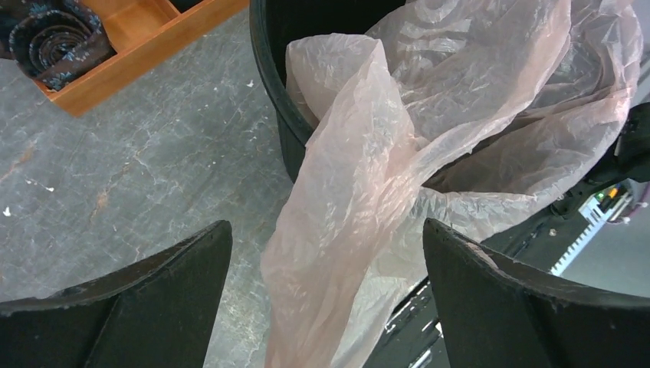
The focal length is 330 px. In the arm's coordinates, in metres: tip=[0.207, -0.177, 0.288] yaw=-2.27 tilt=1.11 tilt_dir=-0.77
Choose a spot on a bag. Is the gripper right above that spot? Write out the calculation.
Bag: pixel (345, 231)
Where the gripper would land: (325, 226)
Gap right in the image ≈ 0.009 m
Gap up in the image ≈ -0.001 m
Image right, in the arm's axes = (cos(yaw), sin(yaw)) = (cos(-2.27), sin(-2.27)) = (-0.644, -0.765)
Image up, in the arm's axes = (-sin(yaw), cos(yaw)) = (0.765, -0.644)
Move = gap right · image right + gap up · image up = 0.009 · (-0.644, -0.765) + (-0.001) · (0.765, -0.644) = (-0.007, -0.006) m
Goal = tip + move = (0.207, -0.177) + (-0.007, -0.006) = (0.200, -0.183) m
Distance to move = √((-0.007)² + (-0.006)²) = 0.009 m
Lined up (within 0.02 m)? 0.009 < 0.02, so yes
